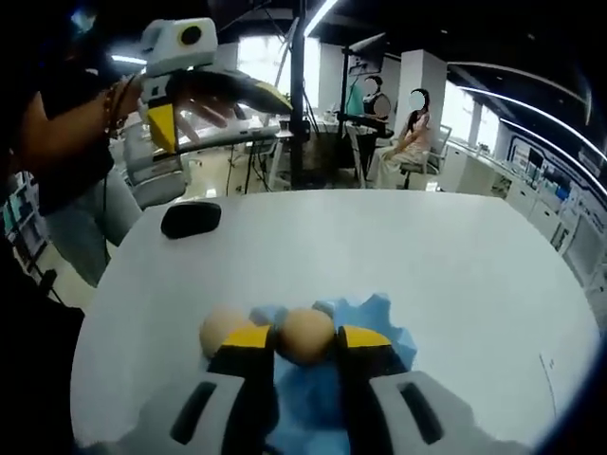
Query: I'd like to know the distance between the blue egg tray at x=383, y=327 and the spot at pixel x=349, y=119. No need to be exact.
Result: 5 ft
Query: Calculate the distance from the white table at x=455, y=265 to the spot at pixel x=335, y=131. No need to be exact.
Result: 5 ft
Query: Can you tell if the white table at x=455, y=265 is closer to the camera than the blue egg tray at x=383, y=327? Yes or no?
Result: no
